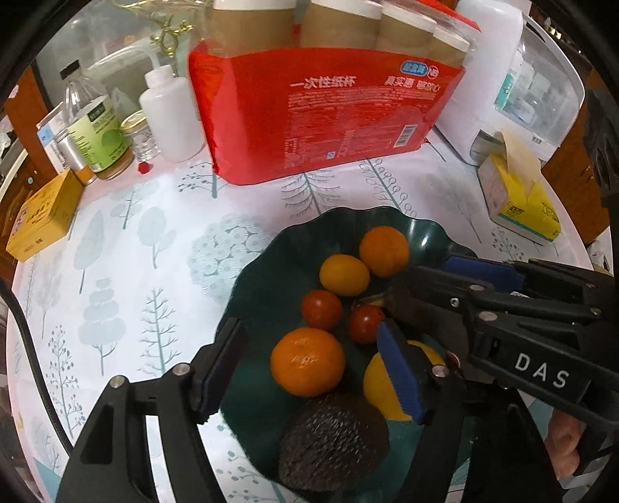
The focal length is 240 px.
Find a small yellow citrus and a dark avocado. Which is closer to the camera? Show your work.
Small yellow citrus: at (344, 274), depth ≈ 16.5 cm
Dark avocado: at (333, 445), depth ≈ 9.1 cm
Depths: 9.1 < 16.5
Closer: dark avocado
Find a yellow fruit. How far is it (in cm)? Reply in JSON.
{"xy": [381, 390], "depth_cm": 11.6}
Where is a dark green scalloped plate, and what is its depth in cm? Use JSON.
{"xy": [262, 271], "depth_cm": 17.1}
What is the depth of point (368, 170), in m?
0.260
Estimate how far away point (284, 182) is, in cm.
24.2
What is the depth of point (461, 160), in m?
0.293
